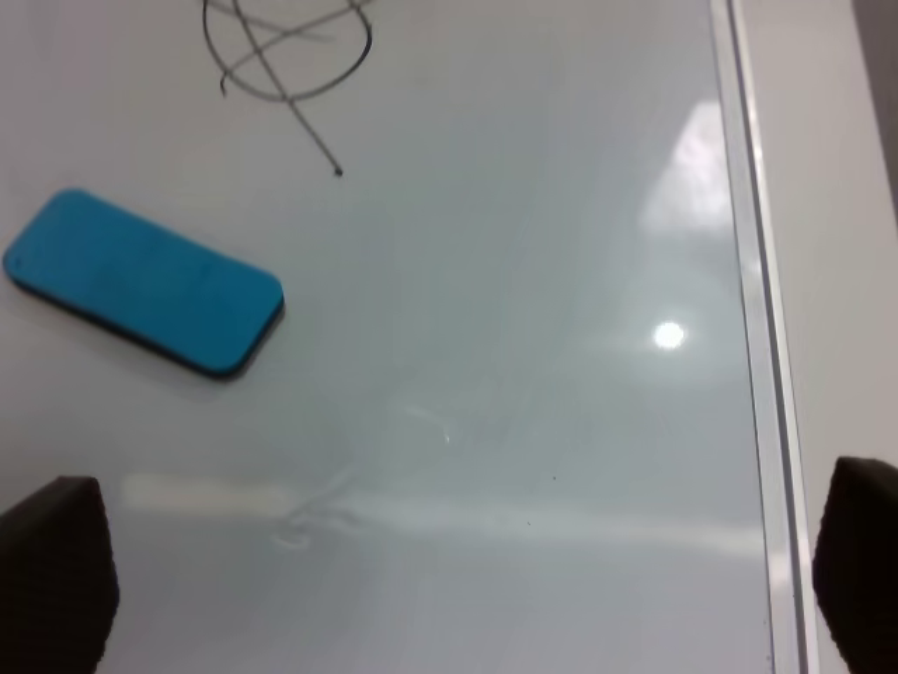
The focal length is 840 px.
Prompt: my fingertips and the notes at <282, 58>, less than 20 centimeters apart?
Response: nope

